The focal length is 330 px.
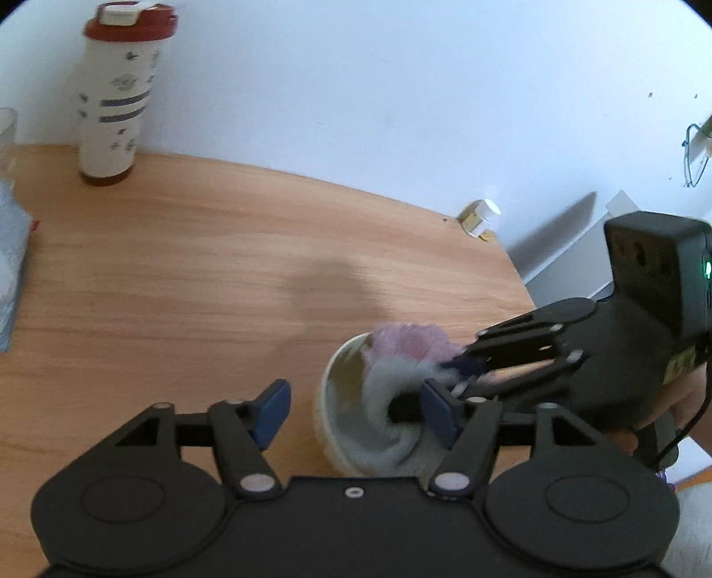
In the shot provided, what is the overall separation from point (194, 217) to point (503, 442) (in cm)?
32.3

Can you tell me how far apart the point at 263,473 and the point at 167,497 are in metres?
0.022

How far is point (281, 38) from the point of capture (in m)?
0.257

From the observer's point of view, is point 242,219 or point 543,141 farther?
point 543,141

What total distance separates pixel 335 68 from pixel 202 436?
37.2cm

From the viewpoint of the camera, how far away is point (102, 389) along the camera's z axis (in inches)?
7.01

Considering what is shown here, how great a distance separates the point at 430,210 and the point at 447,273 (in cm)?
14.3

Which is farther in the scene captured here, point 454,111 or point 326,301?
point 454,111

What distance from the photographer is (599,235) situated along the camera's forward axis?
1.917ft

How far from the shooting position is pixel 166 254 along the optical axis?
0.264m

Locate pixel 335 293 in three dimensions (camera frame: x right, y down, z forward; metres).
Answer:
(-0.019, -0.010, 0.342)

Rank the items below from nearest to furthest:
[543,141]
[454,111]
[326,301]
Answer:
[326,301] < [454,111] < [543,141]

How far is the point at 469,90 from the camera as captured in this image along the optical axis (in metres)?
0.363

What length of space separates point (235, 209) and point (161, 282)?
0.126 meters

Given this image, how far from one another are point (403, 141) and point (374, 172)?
0.209 ft

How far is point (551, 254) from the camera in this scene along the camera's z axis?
77.2 centimetres

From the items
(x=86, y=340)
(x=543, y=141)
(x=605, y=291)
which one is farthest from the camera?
(x=605, y=291)

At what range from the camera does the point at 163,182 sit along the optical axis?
305mm

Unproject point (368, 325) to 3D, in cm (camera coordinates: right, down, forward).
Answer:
(1.4, 2.2, 34.0)

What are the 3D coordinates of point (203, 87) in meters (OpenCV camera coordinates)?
(-0.161, -0.231, 0.279)

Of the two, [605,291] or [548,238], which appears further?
[548,238]

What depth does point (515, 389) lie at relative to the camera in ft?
0.485

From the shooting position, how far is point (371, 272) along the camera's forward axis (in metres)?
0.389
